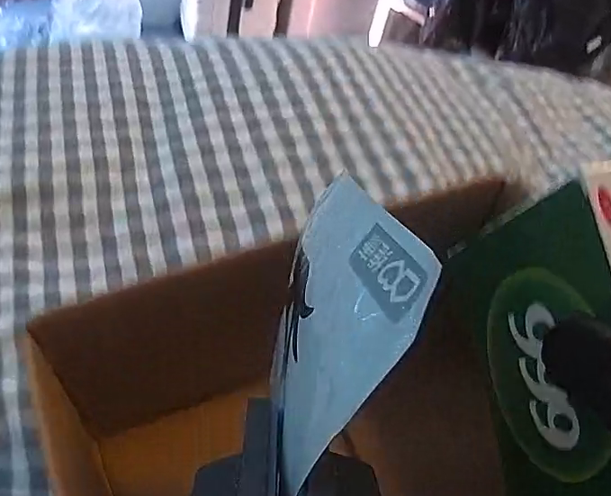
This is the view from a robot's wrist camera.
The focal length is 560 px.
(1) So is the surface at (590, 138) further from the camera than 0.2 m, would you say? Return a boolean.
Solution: True
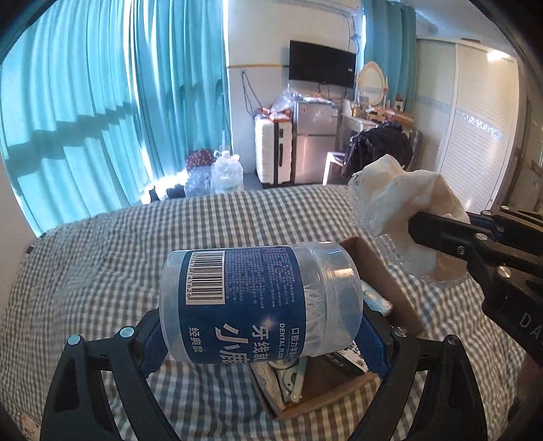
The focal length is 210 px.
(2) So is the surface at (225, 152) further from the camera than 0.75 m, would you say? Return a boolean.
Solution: True
